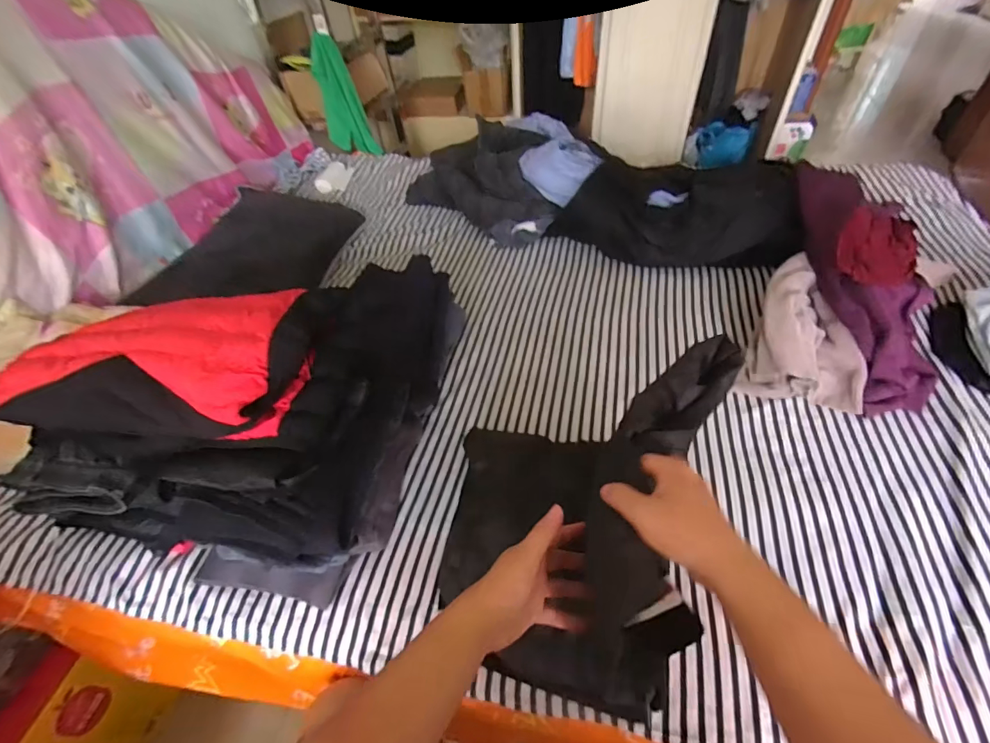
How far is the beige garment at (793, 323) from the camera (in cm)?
83.5
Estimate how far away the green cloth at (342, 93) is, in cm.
150.0
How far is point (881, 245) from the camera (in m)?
0.80
